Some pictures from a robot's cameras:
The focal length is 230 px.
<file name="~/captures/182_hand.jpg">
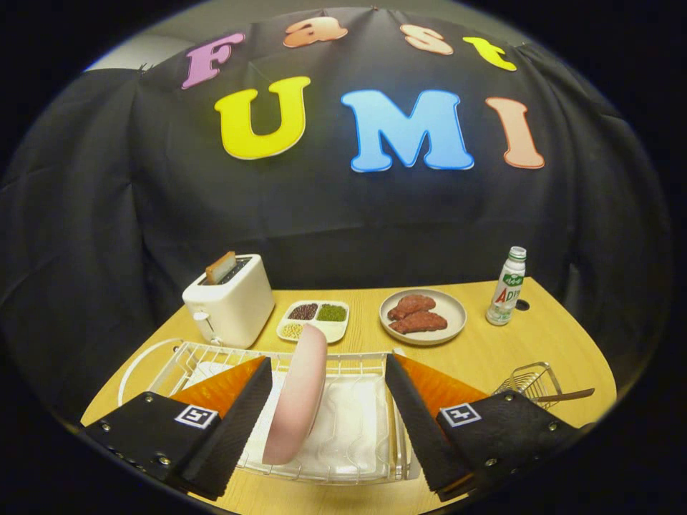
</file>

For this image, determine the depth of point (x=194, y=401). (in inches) 2.8 in
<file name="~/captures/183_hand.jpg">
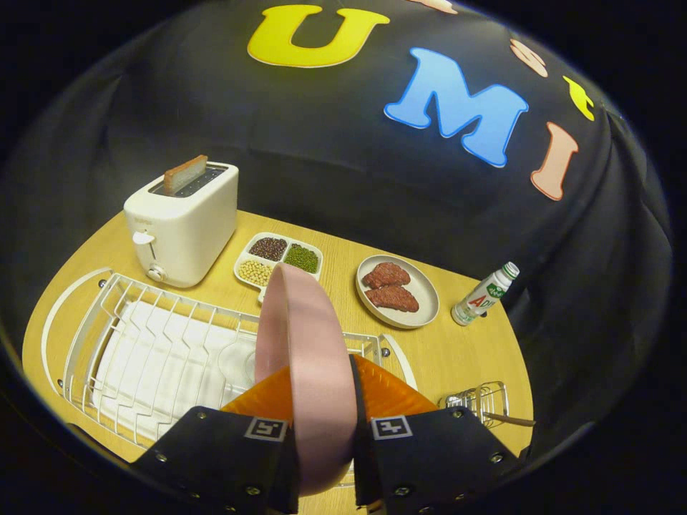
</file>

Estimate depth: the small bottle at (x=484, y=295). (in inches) 16.3 in
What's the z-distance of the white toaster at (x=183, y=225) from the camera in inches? 10.0 in
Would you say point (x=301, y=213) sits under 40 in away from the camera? Yes
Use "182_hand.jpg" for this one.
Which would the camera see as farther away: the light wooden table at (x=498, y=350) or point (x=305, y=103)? Point (x=305, y=103)
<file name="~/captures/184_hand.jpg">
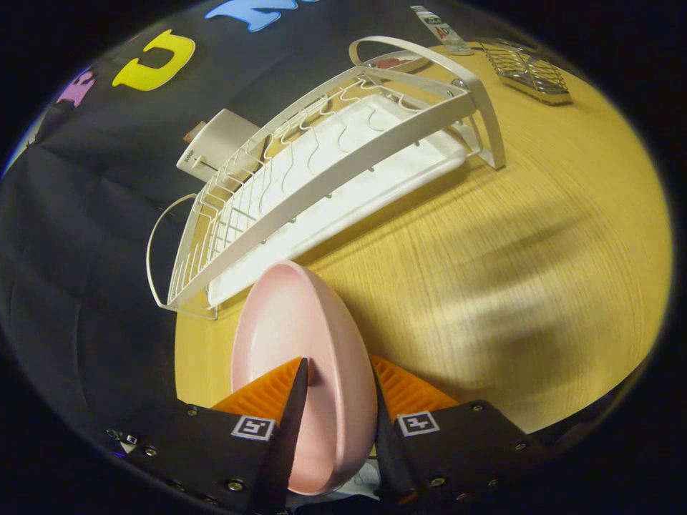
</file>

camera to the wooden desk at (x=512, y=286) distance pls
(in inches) 3.9 in
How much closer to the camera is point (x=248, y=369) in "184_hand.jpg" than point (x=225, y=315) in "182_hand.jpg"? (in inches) 7.6 in
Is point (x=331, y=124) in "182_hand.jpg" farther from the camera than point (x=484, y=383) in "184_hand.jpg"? Yes
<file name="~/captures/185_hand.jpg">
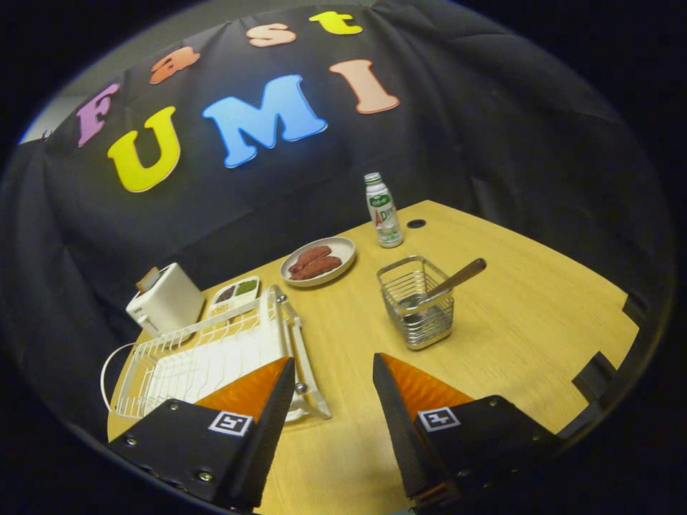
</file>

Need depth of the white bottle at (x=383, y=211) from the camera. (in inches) 19.3 in
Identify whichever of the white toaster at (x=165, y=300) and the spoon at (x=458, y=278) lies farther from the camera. The white toaster
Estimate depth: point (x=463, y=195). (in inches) 33.2 in
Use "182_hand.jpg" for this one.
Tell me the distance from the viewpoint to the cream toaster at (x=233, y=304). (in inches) 15.7 in
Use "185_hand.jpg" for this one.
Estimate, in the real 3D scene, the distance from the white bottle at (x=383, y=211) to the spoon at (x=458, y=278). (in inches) 12.3 in
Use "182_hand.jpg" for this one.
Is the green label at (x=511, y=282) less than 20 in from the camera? Yes
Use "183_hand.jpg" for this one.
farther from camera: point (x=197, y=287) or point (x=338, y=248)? Point (x=338, y=248)
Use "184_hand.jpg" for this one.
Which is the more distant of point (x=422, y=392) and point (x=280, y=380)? Point (x=280, y=380)
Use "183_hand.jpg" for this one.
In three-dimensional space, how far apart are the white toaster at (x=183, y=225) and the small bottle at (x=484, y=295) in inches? 21.3 in
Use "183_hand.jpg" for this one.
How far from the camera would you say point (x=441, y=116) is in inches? 17.3 in
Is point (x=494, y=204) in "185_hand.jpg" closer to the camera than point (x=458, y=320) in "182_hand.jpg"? No
